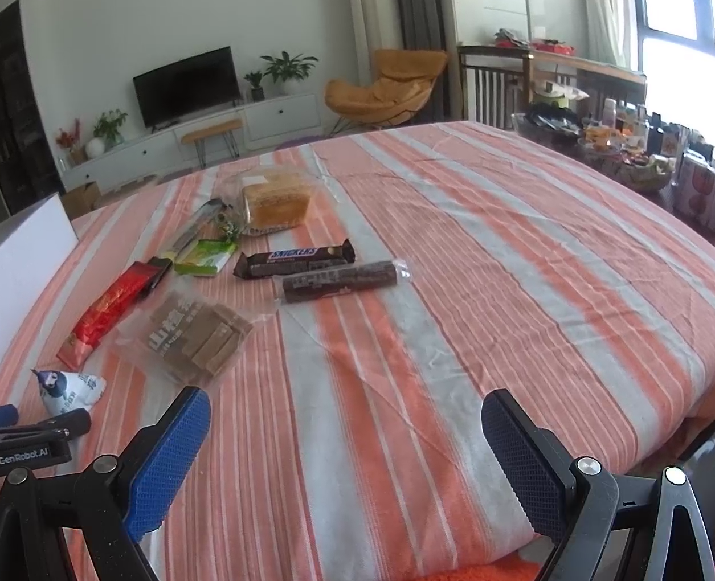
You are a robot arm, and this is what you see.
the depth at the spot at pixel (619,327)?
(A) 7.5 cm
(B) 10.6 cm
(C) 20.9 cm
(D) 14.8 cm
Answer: C
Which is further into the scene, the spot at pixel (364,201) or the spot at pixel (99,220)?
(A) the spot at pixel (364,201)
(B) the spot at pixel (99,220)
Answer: B
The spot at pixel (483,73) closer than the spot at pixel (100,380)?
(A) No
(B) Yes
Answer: A
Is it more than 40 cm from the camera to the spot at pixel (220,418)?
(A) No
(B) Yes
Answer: A
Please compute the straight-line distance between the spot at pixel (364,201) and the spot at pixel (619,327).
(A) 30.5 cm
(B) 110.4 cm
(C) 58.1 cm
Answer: A
